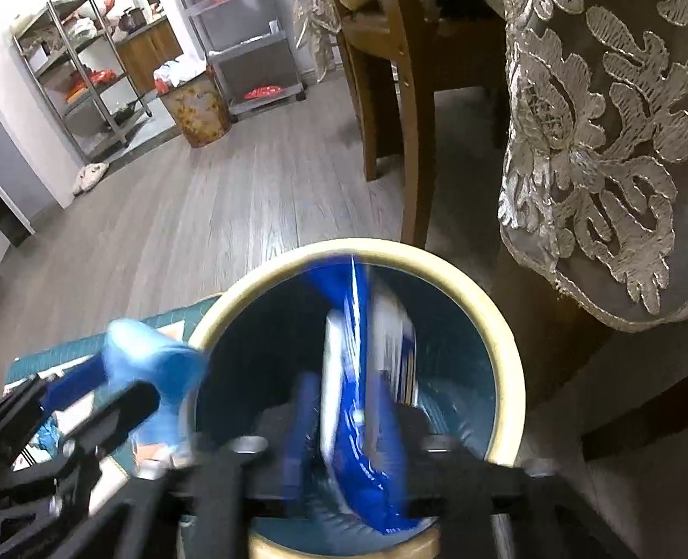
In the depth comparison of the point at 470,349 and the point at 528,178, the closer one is the point at 528,178.
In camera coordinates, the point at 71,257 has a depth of 990mm.
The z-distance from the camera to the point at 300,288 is 297mm.
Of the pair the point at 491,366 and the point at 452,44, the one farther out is the point at 452,44.
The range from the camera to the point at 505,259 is 244mm.
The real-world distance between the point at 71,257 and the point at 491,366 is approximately 1439mm.
